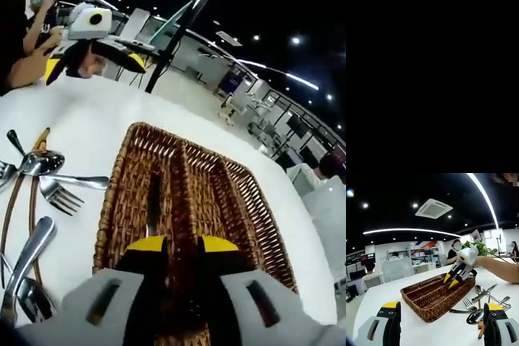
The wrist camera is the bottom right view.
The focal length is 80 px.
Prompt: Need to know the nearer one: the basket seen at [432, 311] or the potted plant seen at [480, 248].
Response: the basket

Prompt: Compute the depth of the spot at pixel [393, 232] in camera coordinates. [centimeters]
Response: approx. 359 cm

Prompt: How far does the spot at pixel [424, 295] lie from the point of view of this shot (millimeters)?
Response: approx. 335 mm

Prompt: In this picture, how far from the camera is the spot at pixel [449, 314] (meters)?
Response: approx. 0.18 m

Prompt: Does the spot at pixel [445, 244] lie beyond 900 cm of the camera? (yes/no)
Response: no

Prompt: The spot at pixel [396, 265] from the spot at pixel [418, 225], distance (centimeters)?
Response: approx. 298 cm

